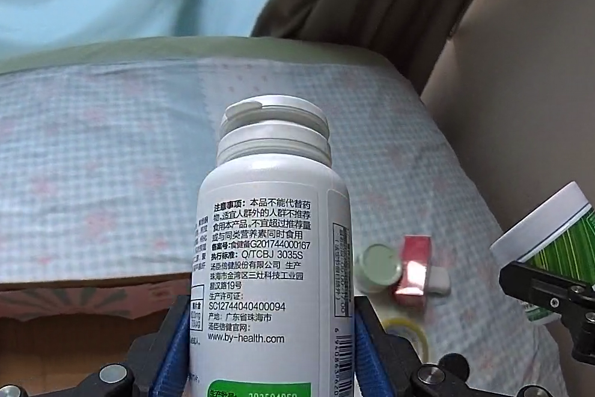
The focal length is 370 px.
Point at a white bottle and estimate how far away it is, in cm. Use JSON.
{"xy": [273, 300], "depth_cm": 8.7}
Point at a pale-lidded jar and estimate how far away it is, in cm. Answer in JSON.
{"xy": [378, 267], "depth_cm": 50.4}
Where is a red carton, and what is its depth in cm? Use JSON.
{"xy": [416, 273], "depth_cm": 50.6}
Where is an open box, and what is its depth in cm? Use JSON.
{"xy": [45, 354], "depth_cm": 36.4}
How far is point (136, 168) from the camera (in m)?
0.529
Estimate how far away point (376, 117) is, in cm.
71.5
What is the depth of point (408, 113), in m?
0.758
